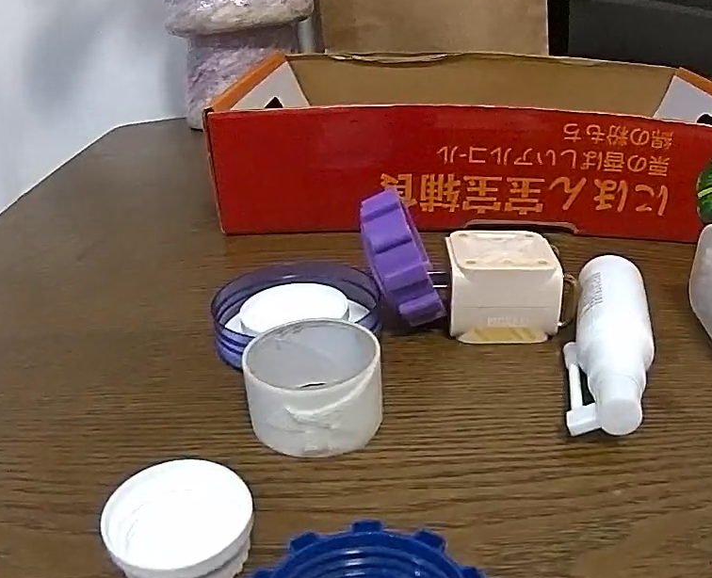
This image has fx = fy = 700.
Measured from the camera, the farther of point <120, 152> and point <30, 318> is point <120, 152>.
Point <125, 534> is at a depth of 16.7 cm.
From the lens, point <512, 441> is about 21.9 cm away.
The camera depth at point <393, 325> is 28.7 cm.
In camera coordinates, point <624, 425> has a depth of 20.6 cm.
